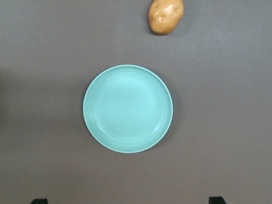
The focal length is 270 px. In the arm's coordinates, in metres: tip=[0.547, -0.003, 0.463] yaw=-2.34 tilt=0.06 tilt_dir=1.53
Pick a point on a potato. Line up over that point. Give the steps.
Potato: pixel (166, 10)
Where the gripper would land: (154, 91)
Error right in the image ~ 0.027 m
Error up in the image ~ 0.164 m
Image right, in the arm's axes = (cos(yaw), sin(yaw)) = (cos(-2.34), sin(-2.34)) = (-0.696, -0.718)
Image up, in the arm's axes = (-sin(yaw), cos(yaw)) = (0.718, -0.696)
Move = error right * image right + error up * image up = 0.027 * (-0.696, -0.718) + 0.164 * (0.718, -0.696) = (0.099, -0.134) m
Goal = tip + move = (0.547, -0.003) + (0.099, -0.134) = (0.646, -0.137) m
Distance to move = sqrt(0.099**2 + (-0.134)**2) = 0.167 m
Already lined up (within 0.02 m)? 0.167 >= 0.02, so no
